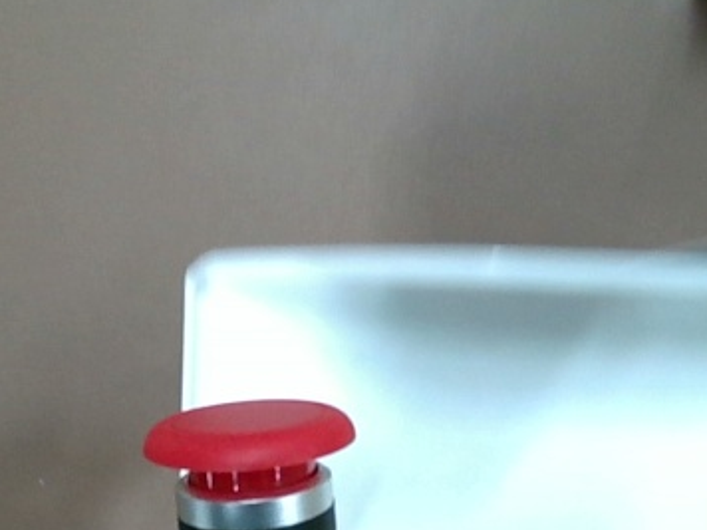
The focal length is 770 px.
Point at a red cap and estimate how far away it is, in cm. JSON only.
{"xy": [249, 435], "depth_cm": 14.0}
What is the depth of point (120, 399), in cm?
38.7
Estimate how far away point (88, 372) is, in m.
0.386
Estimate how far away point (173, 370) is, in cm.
38.3
